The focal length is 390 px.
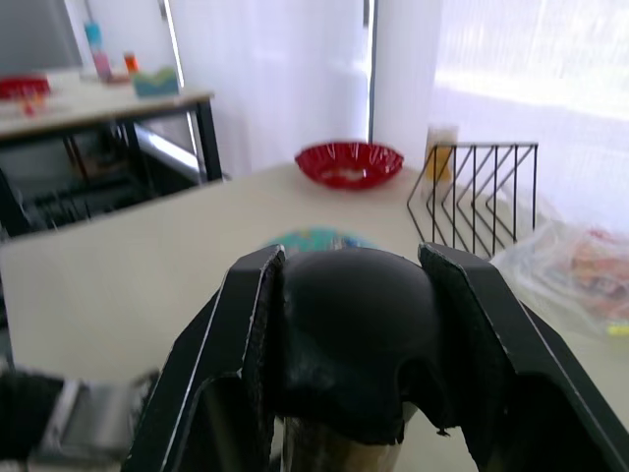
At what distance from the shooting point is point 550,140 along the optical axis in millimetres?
749

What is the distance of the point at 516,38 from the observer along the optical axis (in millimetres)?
744

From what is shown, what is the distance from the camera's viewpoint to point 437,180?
736 mm

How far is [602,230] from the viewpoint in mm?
612

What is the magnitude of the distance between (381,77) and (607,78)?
533 mm

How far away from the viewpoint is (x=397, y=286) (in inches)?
2.88

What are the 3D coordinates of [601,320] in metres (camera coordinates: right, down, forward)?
(0.347, 0.101, 0.461)

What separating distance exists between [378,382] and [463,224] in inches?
26.32

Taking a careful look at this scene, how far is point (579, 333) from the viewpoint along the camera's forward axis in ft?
1.498

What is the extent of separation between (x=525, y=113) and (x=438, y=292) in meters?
0.845

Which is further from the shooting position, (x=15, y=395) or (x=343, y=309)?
(x=15, y=395)

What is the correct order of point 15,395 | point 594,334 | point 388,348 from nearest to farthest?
point 388,348
point 15,395
point 594,334

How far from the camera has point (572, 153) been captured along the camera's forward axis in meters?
0.725

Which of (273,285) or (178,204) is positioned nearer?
(273,285)

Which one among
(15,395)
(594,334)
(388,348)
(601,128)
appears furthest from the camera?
(601,128)

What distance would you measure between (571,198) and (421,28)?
512 mm

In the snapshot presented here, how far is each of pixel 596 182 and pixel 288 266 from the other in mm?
827

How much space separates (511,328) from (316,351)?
3.2 cm

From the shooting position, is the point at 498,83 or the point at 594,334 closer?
the point at 594,334

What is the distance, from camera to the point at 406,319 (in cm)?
6.7

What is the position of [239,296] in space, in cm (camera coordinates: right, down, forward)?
(-1.4, 1.1, 7.0)

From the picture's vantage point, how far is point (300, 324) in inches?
2.69

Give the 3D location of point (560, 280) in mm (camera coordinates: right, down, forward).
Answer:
(332, 60, 516)
